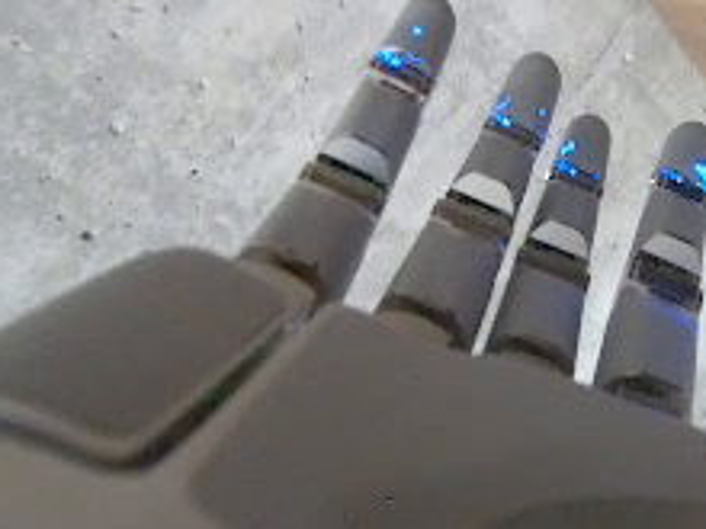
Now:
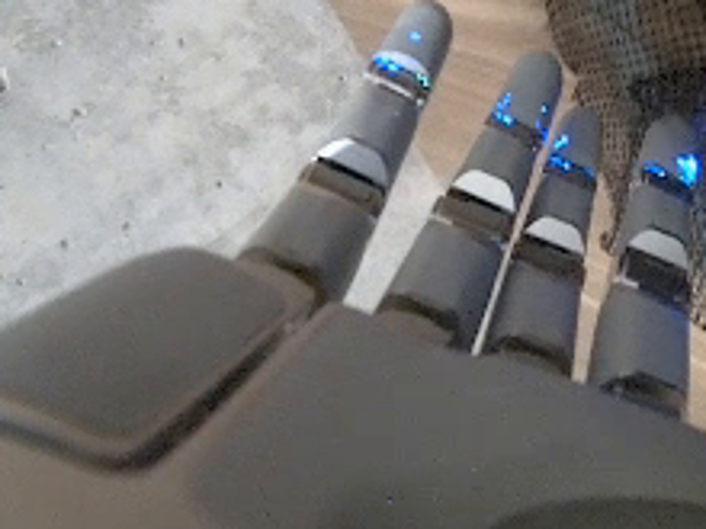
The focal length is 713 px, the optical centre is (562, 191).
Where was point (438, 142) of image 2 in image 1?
out of view
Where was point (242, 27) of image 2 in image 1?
out of view
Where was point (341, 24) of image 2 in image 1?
out of view
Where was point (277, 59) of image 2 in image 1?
out of view
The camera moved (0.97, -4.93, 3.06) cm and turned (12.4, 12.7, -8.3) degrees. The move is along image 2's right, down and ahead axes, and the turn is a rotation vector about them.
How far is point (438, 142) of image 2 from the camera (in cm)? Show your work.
Match in image 1: out of view, so can't triangulate
Depth by eye: about 38.3 cm
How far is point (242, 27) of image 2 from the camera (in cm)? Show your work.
Match in image 1: out of view, so can't triangulate
Depth by eye: about 34.5 cm
